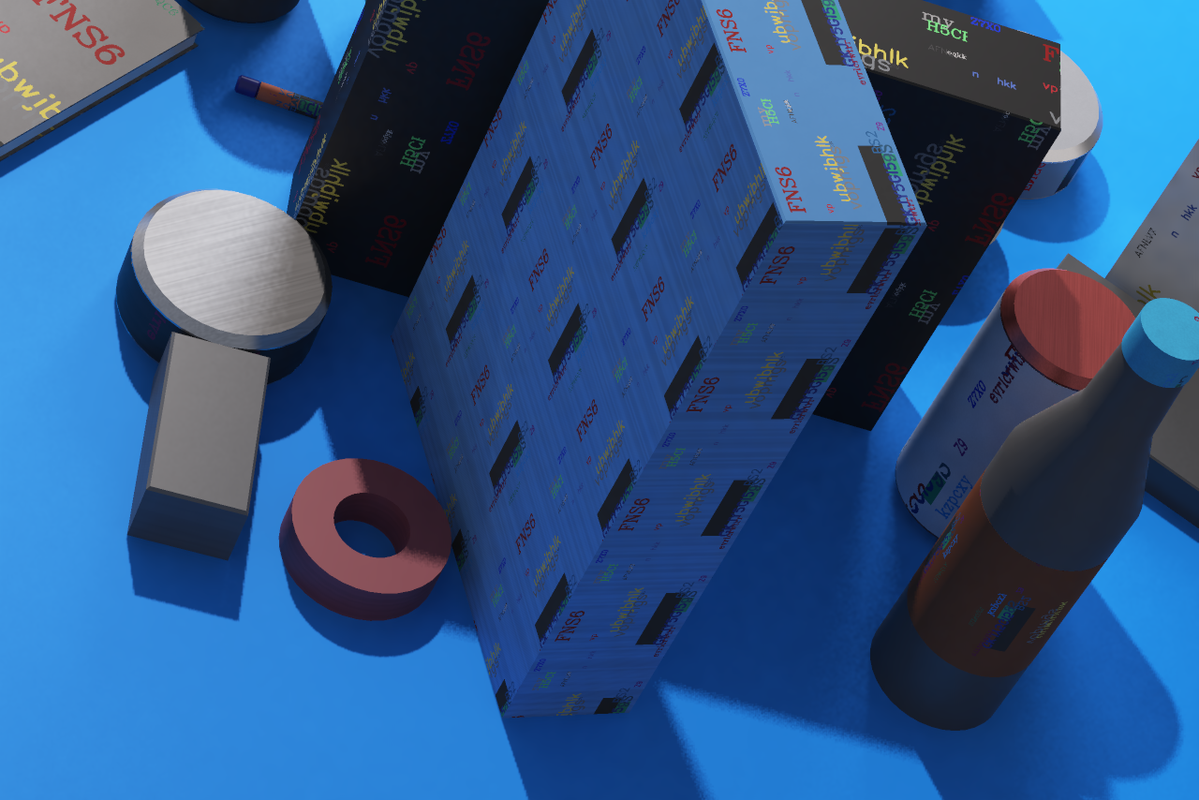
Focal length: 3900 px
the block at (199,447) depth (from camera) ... 1.54 meters.
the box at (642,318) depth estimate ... 1.43 meters.
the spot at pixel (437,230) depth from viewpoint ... 1.63 meters.
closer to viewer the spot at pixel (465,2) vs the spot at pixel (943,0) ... The spot at pixel (465,2).
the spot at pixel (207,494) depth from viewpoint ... 1.52 meters.
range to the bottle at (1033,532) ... 1.52 meters.
